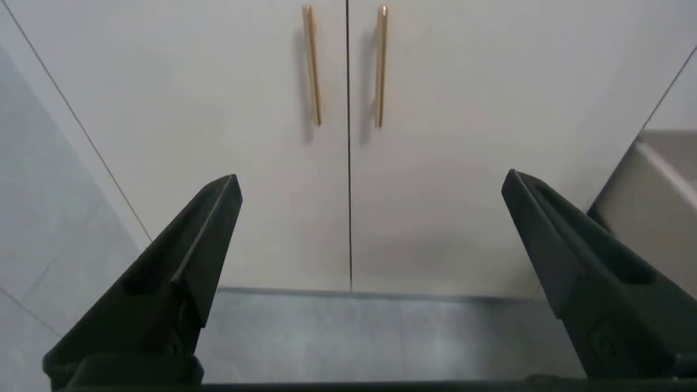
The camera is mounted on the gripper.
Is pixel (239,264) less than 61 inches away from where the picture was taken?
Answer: Yes
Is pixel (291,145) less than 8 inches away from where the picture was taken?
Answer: No
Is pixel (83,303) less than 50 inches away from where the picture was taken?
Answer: Yes
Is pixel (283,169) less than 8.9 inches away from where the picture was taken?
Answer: No
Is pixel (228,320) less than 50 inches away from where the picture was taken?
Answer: Yes
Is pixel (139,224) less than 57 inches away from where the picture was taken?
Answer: Yes
